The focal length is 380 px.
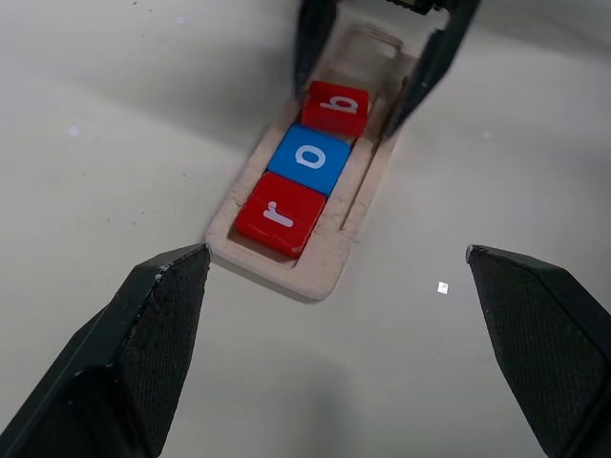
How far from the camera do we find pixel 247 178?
0.170 metres

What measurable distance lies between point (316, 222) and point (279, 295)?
35mm

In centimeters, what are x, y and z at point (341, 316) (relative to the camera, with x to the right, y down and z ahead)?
(1.4, 3.4, 15.0)

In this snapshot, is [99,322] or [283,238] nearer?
[99,322]

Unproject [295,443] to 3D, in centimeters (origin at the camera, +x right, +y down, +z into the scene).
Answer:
(-0.3, 7.3, 12.8)

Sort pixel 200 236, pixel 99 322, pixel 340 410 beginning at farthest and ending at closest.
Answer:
1. pixel 200 236
2. pixel 340 410
3. pixel 99 322

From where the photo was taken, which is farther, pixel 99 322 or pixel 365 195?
pixel 365 195

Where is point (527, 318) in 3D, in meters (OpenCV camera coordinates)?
(0.045, 0.018, 0.076)

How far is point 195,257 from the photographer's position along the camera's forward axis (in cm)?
9.2

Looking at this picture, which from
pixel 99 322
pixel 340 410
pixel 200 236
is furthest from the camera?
pixel 200 236

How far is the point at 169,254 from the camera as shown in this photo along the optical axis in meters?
0.087

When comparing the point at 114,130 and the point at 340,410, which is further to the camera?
the point at 114,130

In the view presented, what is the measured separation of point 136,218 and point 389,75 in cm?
15.0

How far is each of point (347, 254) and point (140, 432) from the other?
0.111 m

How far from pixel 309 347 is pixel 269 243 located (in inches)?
1.74

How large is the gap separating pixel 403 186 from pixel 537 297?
0.370 ft

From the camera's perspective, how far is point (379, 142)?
0.187m

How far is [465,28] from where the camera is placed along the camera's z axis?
16.1 centimetres

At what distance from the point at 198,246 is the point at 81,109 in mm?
128

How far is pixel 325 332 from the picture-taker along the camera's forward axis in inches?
5.79

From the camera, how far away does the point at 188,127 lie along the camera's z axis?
18.2cm

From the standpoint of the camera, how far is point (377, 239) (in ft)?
0.549

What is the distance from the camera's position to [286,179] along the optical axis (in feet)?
0.550
